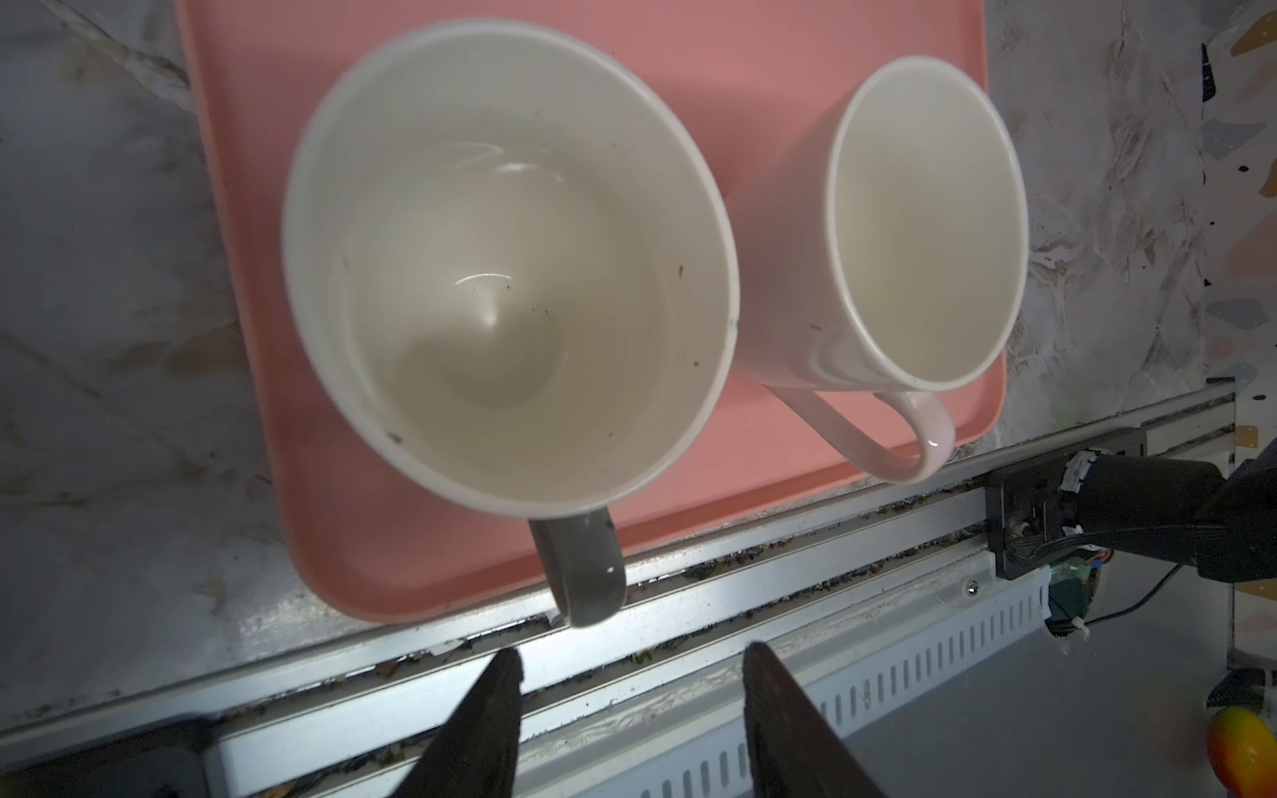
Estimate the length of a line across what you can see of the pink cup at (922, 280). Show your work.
Actual size ≈ 8.4 cm
Edge pixels: (779, 161), (1003, 348)
Apparent size = √((1003 − 779)² + (348 − 161)²) = 292 px
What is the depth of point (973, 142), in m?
0.131
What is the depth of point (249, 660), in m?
0.149
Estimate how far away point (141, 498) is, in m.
0.137
